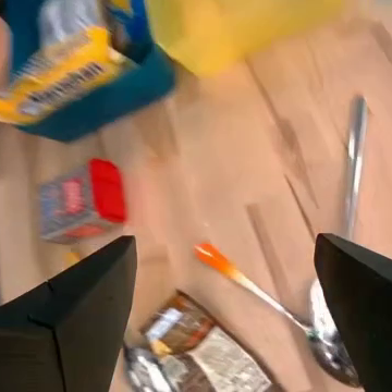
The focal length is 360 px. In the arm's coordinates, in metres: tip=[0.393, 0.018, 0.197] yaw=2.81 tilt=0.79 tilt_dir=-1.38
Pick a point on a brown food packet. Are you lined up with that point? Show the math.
Brown food packet: at (196, 348)
Going straight down, the gripper lands at: (327, 283)
Gap right in the image ~ -0.106 m
Gap up in the image ~ -0.051 m
Image right, in the arm's axes = (cos(yaw), sin(yaw)) = (cos(2.81), sin(2.81)) = (-0.946, 0.326)
Image up, in the arm's axes = (-sin(yaw), cos(yaw)) = (-0.326, -0.946)
Move = gap right * image right + gap up * image up = -0.106 * (-0.946, 0.326) + (-0.051) * (-0.326, -0.946) = (0.117, 0.014) m
Goal = tip + move = (0.393, 0.018) + (0.117, 0.014) = (0.510, 0.032) m
Distance to move = sqrt(0.117**2 + 0.014**2) = 0.118 m
Lined up (within 0.02 m)? 0.118 >= 0.02, so no
